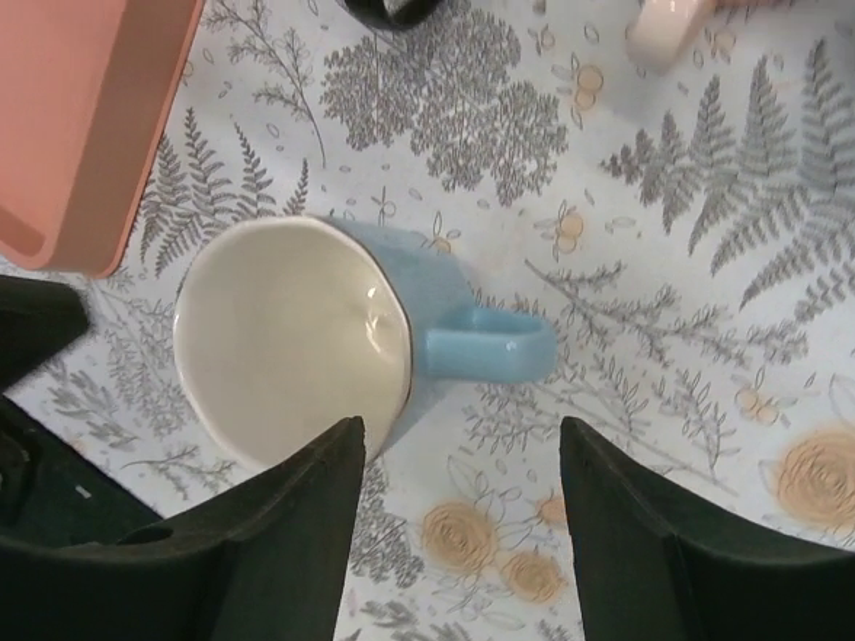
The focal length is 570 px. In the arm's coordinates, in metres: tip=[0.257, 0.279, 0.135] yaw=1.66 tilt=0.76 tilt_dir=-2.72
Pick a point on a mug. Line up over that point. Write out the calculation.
Mug: at (291, 333)
Spot straight below the gripper: (542, 357)
Error right in the image ≈ -0.077 m
Error up in the image ≈ 0.017 m
Image right, in the arm's axes = (cos(yaw), sin(yaw)) = (cos(1.66), sin(1.66)) = (-0.089, 0.996)
Image up, in the arm's axes = (-sin(yaw), cos(yaw)) = (-0.996, -0.089)
Move = error right × image right + error up × image up = -0.077 × (-0.089, 0.996) + 0.017 × (-0.996, -0.089) = (-0.010, -0.078) m
New position = tip + move = (0.257, 0.279) + (-0.010, -0.078) = (0.247, 0.201) m
Distance to move = √((-0.010)² + (-0.078)²) = 0.079 m
Lined up to begin with (within 0.02 m)? 0.079 ≥ 0.02, so no
